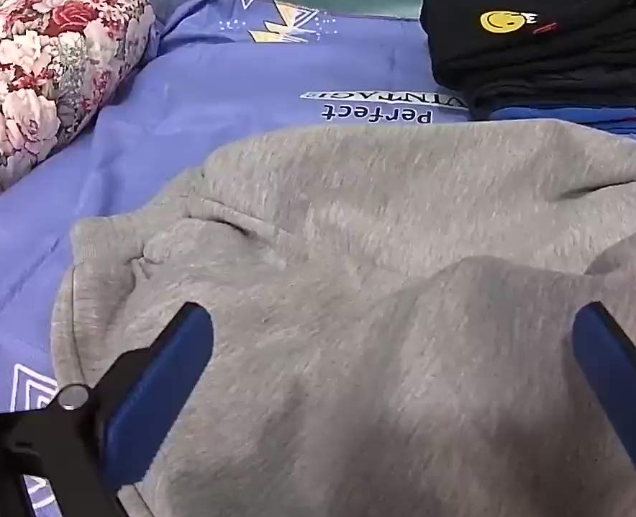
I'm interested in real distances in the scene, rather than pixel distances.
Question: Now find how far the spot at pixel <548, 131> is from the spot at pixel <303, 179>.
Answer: ~18.1 centimeters.

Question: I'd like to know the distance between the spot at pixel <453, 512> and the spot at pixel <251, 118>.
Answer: ~38.1 centimeters.

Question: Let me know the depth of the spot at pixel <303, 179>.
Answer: ~28.6 centimeters.

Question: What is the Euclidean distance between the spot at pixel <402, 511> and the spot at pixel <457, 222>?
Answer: ~19.7 centimeters.

